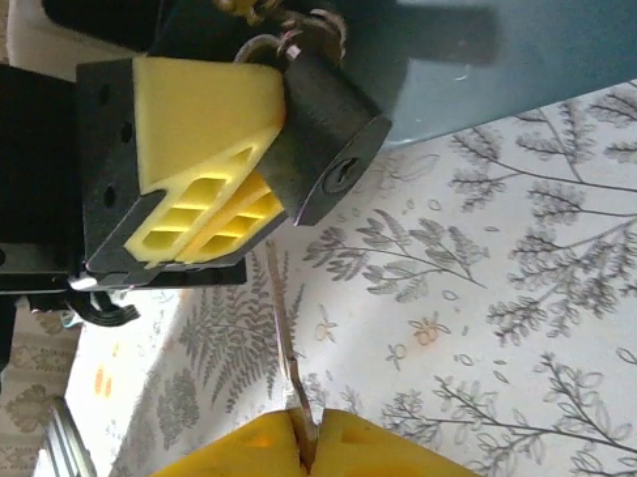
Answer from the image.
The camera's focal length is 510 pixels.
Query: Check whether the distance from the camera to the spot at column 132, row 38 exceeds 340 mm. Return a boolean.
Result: false
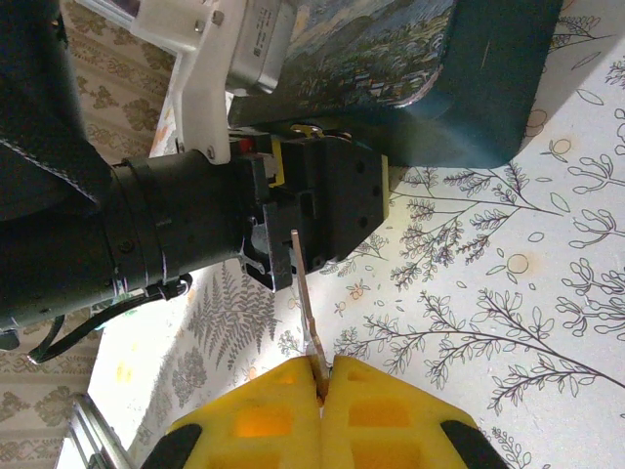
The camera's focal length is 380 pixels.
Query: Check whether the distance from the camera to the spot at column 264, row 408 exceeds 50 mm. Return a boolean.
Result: true
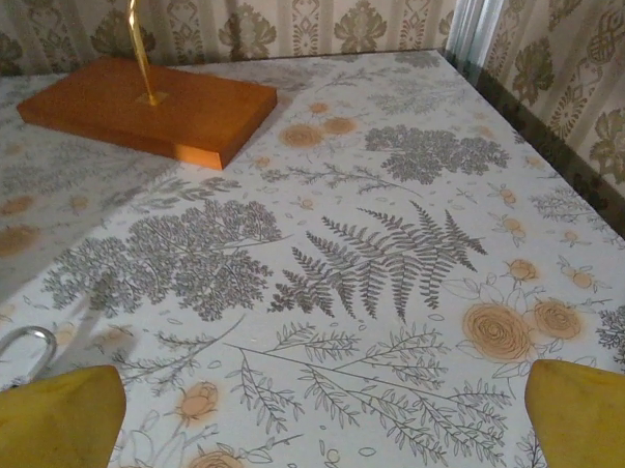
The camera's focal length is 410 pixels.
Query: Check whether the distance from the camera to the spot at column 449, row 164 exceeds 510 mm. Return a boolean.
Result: false
